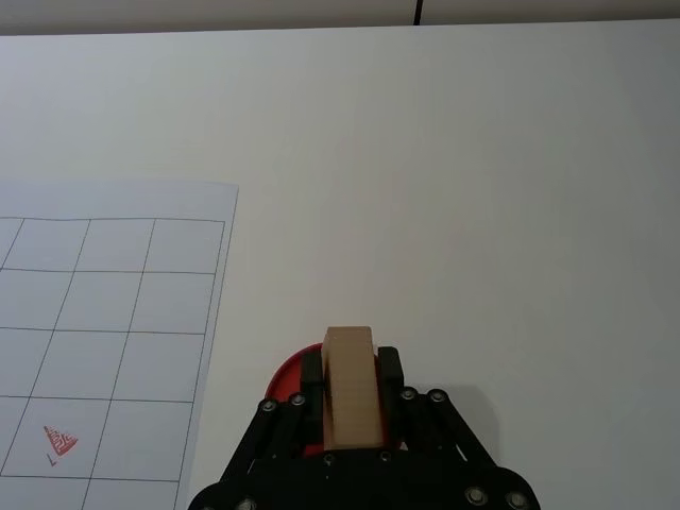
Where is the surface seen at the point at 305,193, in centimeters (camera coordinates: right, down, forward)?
(-1.9, -3.7, 25.5)

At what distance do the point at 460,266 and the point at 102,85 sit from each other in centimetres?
27.2

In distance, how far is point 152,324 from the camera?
220 millimetres

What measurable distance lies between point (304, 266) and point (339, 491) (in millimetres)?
138

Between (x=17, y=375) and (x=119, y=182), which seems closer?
(x=17, y=375)

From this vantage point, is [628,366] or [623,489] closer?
[623,489]

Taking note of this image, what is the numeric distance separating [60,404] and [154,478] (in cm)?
6.1

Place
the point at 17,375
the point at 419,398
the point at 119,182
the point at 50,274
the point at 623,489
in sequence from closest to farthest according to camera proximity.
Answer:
the point at 419,398 → the point at 623,489 → the point at 17,375 → the point at 50,274 → the point at 119,182

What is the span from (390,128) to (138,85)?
179 mm

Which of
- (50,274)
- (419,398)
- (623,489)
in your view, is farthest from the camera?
(50,274)

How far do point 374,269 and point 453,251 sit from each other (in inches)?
1.85

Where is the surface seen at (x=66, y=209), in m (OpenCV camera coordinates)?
(-0.164, -0.028, 0.252)

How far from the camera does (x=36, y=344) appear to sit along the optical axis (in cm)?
21.5

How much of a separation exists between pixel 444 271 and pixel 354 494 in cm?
14.7

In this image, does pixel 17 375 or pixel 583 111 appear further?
pixel 583 111

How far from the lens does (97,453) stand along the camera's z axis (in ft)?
0.632

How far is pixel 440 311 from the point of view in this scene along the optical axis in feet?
0.736

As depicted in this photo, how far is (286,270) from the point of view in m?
0.235

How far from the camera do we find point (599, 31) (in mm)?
308

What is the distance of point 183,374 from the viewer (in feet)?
0.684

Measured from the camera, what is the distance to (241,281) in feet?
0.761

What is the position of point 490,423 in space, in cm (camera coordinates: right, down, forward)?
(7.3, 8.0, 19.9)

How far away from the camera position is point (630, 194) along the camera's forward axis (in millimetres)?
256
